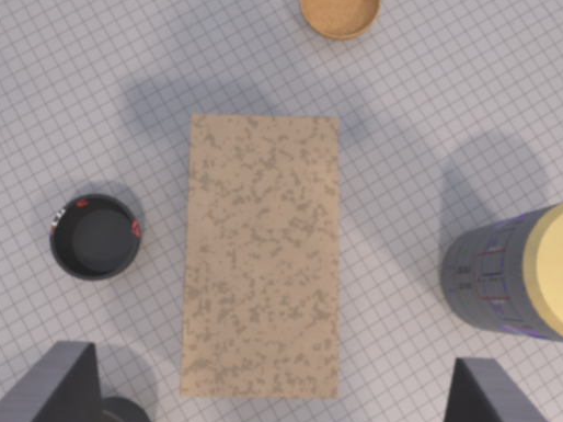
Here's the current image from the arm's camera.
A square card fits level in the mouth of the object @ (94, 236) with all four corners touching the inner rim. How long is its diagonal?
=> approximately 0.05 meters
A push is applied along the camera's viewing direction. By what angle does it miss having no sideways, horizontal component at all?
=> approximately 11 degrees
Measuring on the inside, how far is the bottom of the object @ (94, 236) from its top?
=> approximately 0.02 meters
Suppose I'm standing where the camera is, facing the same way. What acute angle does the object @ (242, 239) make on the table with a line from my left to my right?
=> approximately 89 degrees
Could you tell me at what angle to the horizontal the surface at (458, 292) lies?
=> approximately 90 degrees
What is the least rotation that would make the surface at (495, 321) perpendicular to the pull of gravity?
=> approximately 90 degrees
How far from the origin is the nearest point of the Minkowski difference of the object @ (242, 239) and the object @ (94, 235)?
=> approximately 0.04 meters
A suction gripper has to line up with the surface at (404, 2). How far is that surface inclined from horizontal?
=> approximately 0 degrees
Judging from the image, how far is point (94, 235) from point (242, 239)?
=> approximately 0.12 meters
